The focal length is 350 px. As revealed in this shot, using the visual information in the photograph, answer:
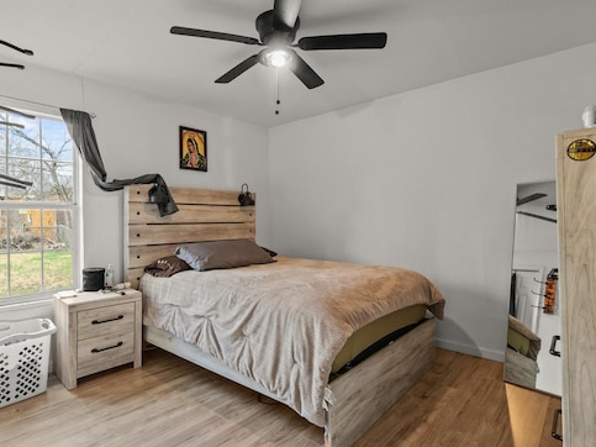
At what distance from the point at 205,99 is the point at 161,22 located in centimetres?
141

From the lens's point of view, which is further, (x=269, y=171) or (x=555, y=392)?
(x=269, y=171)

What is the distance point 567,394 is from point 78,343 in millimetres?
2860

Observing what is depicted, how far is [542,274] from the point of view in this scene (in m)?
2.91

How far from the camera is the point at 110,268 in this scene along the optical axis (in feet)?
9.68

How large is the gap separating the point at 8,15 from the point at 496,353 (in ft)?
14.7

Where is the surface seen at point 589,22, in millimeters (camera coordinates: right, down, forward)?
(1937, -1350, 2519)

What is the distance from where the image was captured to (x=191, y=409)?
2263 millimetres

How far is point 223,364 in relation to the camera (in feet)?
7.76

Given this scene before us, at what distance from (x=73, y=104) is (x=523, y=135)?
3.87 meters

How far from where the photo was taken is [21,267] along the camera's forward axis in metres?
2.61

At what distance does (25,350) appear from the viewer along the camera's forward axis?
2228mm

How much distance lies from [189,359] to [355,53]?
273 centimetres

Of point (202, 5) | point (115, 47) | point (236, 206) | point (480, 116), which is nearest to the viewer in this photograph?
point (202, 5)

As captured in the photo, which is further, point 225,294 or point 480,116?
point 480,116

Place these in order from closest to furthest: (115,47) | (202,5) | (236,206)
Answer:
(202,5), (115,47), (236,206)

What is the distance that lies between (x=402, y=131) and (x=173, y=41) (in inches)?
93.4

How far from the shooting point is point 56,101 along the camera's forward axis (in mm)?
2741

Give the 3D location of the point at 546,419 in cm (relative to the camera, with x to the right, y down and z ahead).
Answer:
(156, 124, 238)

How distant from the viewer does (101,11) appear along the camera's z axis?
2.01 m

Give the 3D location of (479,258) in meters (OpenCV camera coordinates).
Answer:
(1.61, 0.31, 3.30)

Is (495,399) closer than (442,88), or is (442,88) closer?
(495,399)

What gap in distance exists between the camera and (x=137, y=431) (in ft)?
6.53
